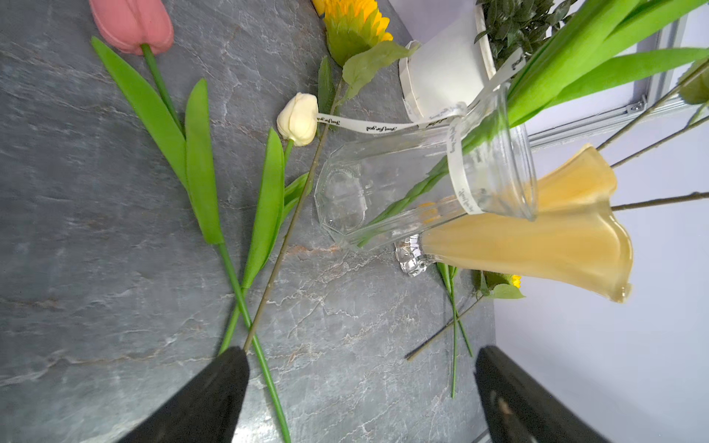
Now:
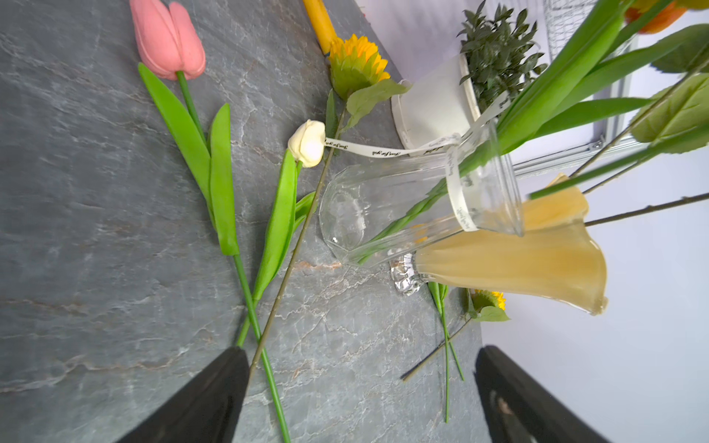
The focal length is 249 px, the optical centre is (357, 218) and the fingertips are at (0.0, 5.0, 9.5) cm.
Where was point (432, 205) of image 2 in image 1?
[433, 185]
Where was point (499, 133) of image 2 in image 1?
[509, 101]
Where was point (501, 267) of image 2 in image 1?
[512, 250]
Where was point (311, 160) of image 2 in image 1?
[303, 138]
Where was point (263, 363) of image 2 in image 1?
[255, 349]
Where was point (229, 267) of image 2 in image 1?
[216, 255]
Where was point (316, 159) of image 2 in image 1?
[308, 136]
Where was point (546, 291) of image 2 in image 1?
[562, 277]
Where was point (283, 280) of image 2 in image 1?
[274, 267]
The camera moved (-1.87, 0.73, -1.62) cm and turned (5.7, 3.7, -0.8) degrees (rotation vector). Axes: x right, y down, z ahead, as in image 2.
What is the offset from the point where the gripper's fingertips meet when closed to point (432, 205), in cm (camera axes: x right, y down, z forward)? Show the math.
Match in image 1: (433, 185)
Lens distortion: small
Corrected for the turn = (433, 185) rotated by (-5.7, -3.7, 0.8) degrees = (415, 211)
Disparity in x = 415 - 432 = -17 px
Pixels from centre = 415 - 357 = 58 px
Depth = (focal length × move right - pixels from centre × move ahead) / disparity = (249 × (-1.87) - 58 × (-1.62)) / (-17) = (-465.63 - (-93.96)) / (-17) = -371.67 / (-17) = 21.9 cm
Right of the camera = (x - centre x) × depth / focal length = (432 - 357) × 21.9 / 249 = 6.6 cm
Down from the camera = (y - centre y) × depth / focal length = (205 - 218) × 21.9 / 249 = -1.1 cm
Offset = (right, down, depth) - fingertips = (6.6, -1.1, 21.9) - (0.0, 5.0, 9.5) = (6.6, -6.1, 12.4) cm
Would closing now pinch that exact spot? no
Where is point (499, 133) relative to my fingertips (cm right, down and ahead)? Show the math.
Match in image 1: (509, 101)
Lens distortion: small
Corrected for the turn = (509, 101) rotated by (-5.7, -3.7, 0.8) degrees = (484, 135)
Disparity in x = 484 - 499 = -15 px
Pixels from centre = 484 - 357 = 127 px
Depth = (focal length × move right - pixels from centre × move ahead) / disparity = (249 × (-1.87) - 127 × (-1.62)) / (-15) = (-465.63 - (-205.74)) / (-15) = -259.89 / (-15) = 17.3 cm
Right of the camera ≈ 9.9 cm
Down from the camera ≈ -5.5 cm
Offset = (right, down, depth) - fingertips = (9.9, -5.5, 17.3) - (0.0, 5.0, 9.5) = (9.9, -10.5, 7.8) cm
Would closing now pinch that exact spot? no
